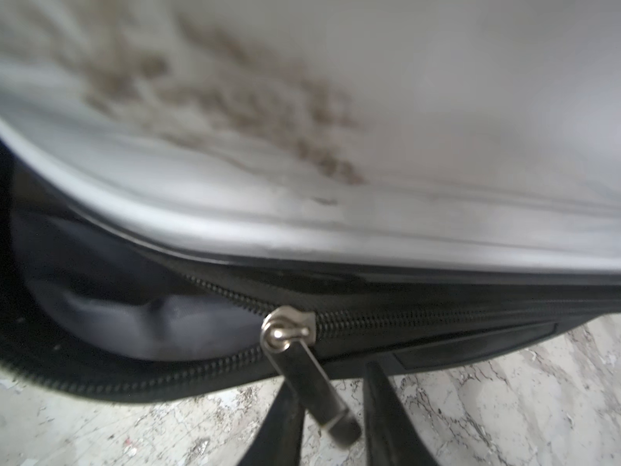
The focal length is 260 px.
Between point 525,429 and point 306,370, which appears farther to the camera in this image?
point 525,429

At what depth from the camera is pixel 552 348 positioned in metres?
0.24

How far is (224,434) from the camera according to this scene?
0.561 feet

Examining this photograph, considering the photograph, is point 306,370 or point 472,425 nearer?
point 306,370

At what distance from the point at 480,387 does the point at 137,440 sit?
0.26 meters

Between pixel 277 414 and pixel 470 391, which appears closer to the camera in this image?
pixel 277 414

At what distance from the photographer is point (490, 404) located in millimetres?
216

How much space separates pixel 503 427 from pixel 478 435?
0.03m

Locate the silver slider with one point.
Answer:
(286, 328)

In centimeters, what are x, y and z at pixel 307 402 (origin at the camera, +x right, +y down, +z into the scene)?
(-0.1, 4.7, 7.8)

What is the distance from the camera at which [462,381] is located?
215 mm

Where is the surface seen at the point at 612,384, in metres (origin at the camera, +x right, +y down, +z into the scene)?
(0.316, 0.148, 0.251)

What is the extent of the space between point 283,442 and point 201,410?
0.14m

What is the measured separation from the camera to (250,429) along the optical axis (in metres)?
0.17

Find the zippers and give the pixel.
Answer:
(398, 320)

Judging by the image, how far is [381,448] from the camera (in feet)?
0.23

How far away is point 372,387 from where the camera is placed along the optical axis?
8.2 cm

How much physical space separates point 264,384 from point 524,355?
0.795 ft

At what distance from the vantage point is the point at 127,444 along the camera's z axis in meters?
0.16
